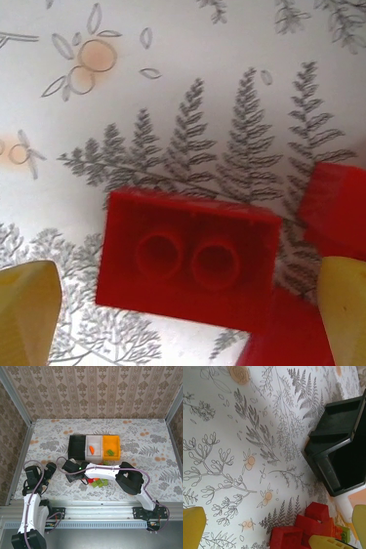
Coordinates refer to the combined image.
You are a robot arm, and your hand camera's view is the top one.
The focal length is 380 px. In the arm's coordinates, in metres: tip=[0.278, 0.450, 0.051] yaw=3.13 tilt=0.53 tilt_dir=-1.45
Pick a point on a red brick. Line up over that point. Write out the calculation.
Red brick: at (186, 257)
Spot straight below the gripper: (192, 264)
Error right in the image ≈ -0.002 m
Error up in the image ≈ 0.002 m
Image right, in the arm's axes = (cos(yaw), sin(yaw)) = (cos(3.13), sin(3.13)) = (-1.000, 0.012)
Image up, in the arm's axes = (-sin(yaw), cos(yaw)) = (-0.012, -1.000)
Move = error right × image right + error up × image up = -0.002 × (-1.000, 0.012) + 0.002 × (-0.012, -1.000) = (0.002, -0.002) m
Target = tip + move = (0.278, 0.450) + (0.002, -0.002) = (0.280, 0.448) m
Distance to move = √(0.002² + (-0.002)²) = 0.003 m
Lined up before moving (within 0.02 m)? 0.003 < 0.02, so yes
